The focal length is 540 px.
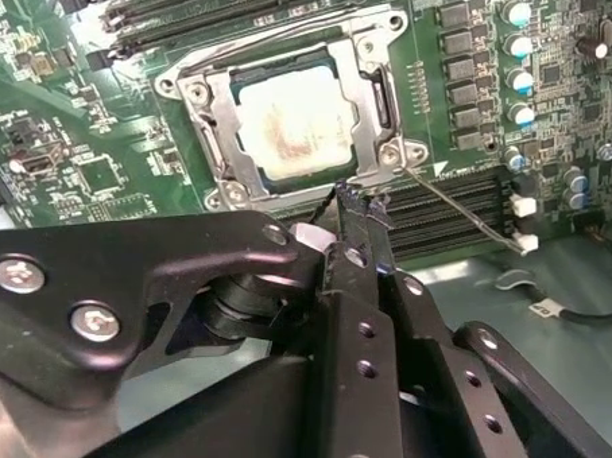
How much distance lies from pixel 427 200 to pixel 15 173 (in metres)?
0.180

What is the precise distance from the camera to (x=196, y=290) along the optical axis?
96 mm

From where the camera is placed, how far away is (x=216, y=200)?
0.248 m

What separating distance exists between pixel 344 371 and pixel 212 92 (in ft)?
0.534

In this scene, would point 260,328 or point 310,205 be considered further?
point 310,205

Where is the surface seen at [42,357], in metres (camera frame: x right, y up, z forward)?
(-0.032, -0.015, 0.064)

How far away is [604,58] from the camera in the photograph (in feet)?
0.702

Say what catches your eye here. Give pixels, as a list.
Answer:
- thin wire lever [456, 206]

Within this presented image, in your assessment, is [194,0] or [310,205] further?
[310,205]

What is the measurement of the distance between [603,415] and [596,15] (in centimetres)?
15.0

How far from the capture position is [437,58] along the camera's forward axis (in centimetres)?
21.4

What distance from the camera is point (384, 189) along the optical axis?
0.245 m

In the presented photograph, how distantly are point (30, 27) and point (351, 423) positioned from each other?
0.675 ft

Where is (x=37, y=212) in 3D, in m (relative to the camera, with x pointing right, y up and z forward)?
(-0.126, 0.008, 0.251)

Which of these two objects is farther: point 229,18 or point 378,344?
point 229,18

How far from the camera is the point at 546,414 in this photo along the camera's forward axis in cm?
9.8

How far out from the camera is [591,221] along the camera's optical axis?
254mm

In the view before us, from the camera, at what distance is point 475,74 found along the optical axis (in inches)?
8.52
